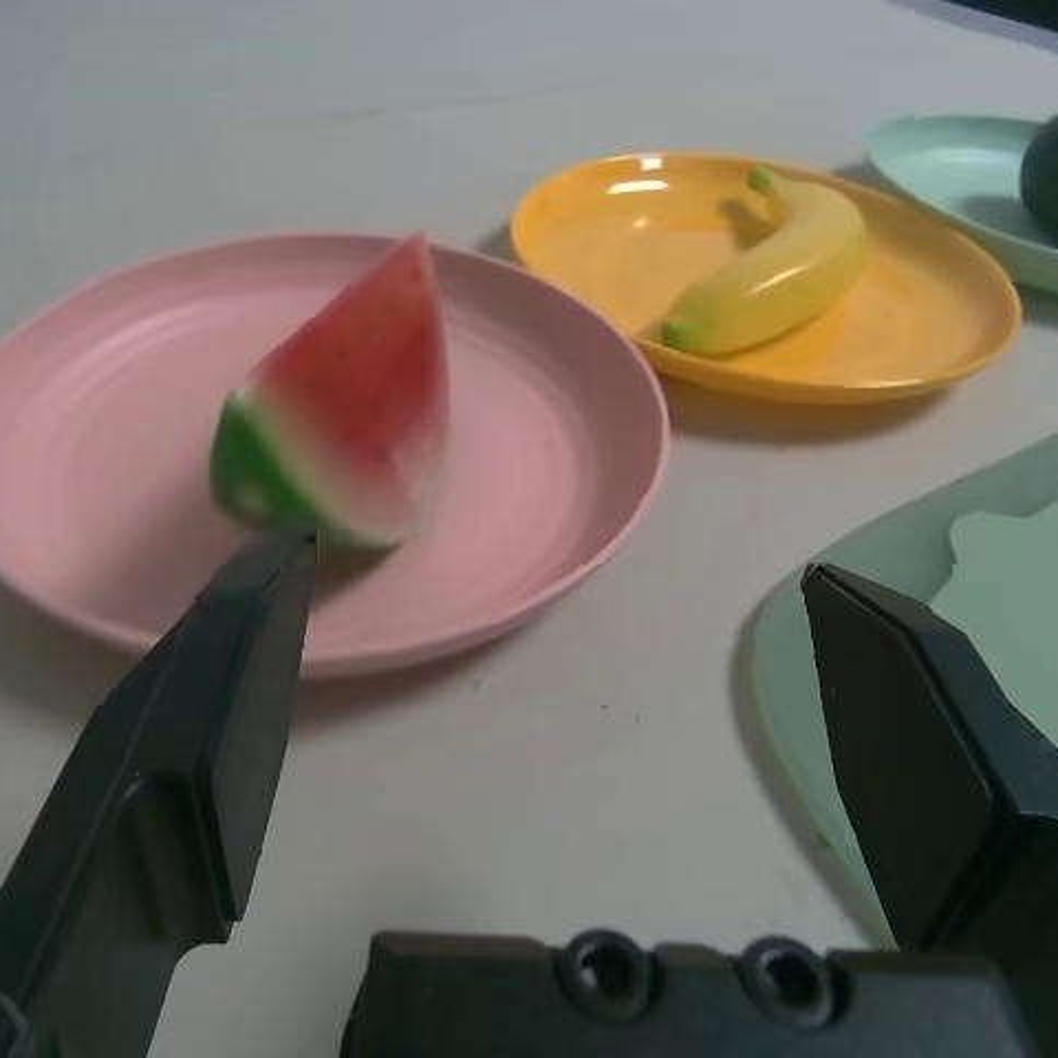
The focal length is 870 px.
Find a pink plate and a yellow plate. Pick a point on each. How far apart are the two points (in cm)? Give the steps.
Pink plate: at (78, 435), depth ~ 24.7 cm
Yellow plate: at (627, 230), depth ~ 36.0 cm
Gap in the image plane ~ 20.0 cm
Depth gap = 36.0 - 24.7 = 11.3 cm
Straight-line distance = sqrt(gap in the image plane**2 + depth gap**2) = sqrt(20.0**2 + 11.3**2) = 23.0 cm
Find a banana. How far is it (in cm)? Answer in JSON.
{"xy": [768, 292], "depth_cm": 30.2}
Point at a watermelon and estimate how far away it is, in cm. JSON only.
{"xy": [311, 457], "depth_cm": 18.6}
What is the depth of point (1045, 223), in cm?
37.7
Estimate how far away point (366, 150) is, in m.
0.428
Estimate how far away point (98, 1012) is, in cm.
7.0
